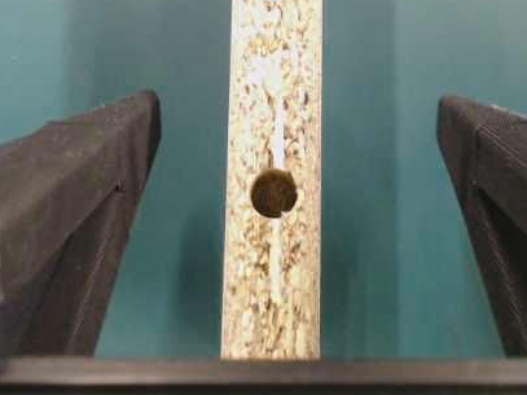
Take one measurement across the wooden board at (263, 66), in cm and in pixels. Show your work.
Real span ≈ 1.5 cm
Endpoints: (230, 65), (321, 68)
Span in the image = √((321 - 230)² + (68 - 65)²) = 91 px
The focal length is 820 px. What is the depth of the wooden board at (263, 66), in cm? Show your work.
Distance from the camera = focal length · real span / span in the image = 820 · 1.5 / 91 = 13.5 cm
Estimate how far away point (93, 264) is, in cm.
13.5
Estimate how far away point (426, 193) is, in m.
0.185
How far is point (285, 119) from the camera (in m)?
0.135
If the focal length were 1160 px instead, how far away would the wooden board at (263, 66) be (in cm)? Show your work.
Distance from the camera = focal length · real span / span in the image = 1160 · 1.5 / 91 = 19.1 cm
